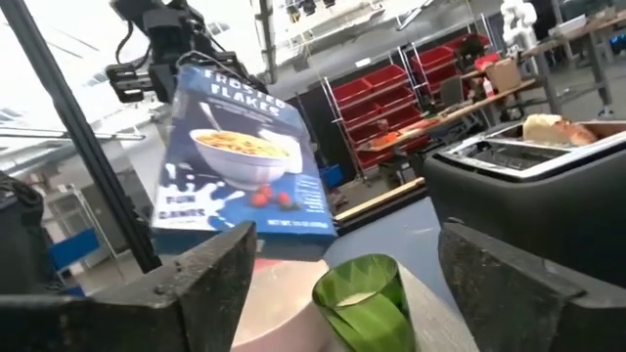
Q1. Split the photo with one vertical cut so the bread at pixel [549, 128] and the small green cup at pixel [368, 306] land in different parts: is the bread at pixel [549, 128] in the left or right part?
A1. right

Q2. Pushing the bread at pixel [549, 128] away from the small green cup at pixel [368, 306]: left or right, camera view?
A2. right

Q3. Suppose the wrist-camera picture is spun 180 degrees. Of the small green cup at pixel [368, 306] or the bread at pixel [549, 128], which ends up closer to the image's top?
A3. the small green cup

